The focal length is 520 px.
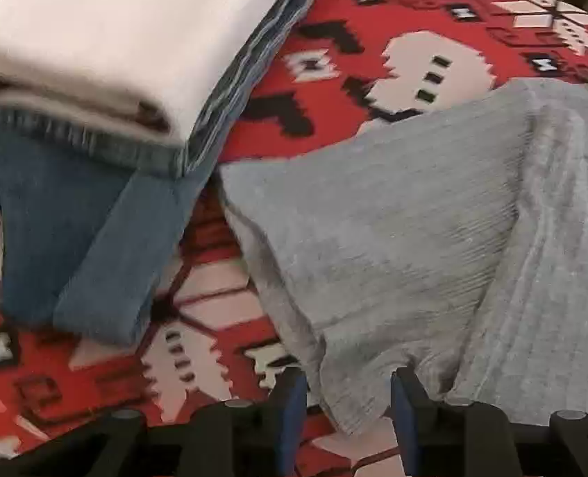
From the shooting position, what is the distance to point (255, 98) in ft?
0.926

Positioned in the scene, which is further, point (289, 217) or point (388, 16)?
point (388, 16)

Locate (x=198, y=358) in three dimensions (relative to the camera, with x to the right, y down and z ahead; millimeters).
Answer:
(-41, 50, 211)

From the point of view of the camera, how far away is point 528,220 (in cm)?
23.4

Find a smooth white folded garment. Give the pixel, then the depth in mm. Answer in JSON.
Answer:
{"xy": [157, 7], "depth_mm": 220}

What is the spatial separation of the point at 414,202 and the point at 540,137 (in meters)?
0.087

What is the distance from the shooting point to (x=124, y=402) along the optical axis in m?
0.202

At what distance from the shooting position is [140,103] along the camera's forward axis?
200mm

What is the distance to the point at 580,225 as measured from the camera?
236 mm

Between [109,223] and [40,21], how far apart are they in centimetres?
11.0

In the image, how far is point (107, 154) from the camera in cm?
23.4

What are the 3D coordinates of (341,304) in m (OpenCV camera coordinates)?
(0.020, 0.028, 0.217)

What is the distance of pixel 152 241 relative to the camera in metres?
0.212

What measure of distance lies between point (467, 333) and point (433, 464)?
0.425 feet

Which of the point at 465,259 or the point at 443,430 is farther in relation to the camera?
the point at 465,259

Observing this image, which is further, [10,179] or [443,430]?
[10,179]

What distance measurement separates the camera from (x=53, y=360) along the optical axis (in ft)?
0.689

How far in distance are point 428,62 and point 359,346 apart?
19.0 centimetres
